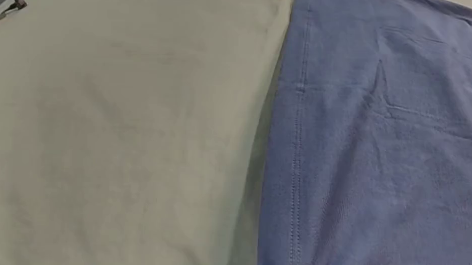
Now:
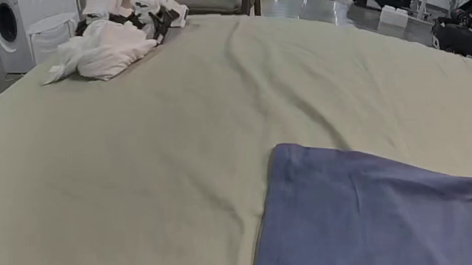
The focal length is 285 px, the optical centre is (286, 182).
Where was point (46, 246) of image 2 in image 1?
[107, 22]
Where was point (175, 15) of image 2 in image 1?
out of view
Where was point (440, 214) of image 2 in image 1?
[437, 16]
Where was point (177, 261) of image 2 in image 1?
[229, 10]
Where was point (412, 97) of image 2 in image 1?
out of view
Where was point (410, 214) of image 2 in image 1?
[412, 9]
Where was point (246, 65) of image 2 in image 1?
out of view
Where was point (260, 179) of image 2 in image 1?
out of view
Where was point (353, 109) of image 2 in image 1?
out of view
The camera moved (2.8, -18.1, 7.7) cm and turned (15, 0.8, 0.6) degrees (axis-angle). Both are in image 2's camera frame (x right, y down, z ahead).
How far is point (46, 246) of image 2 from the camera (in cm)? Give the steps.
Same point in image 1: (107, 22)
Lens distortion: too large to triangulate
Estimated depth: about 22.2 cm
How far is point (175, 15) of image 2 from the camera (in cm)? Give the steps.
Same point in image 1: out of view, so can't triangulate
Estimated depth: about 72.5 cm
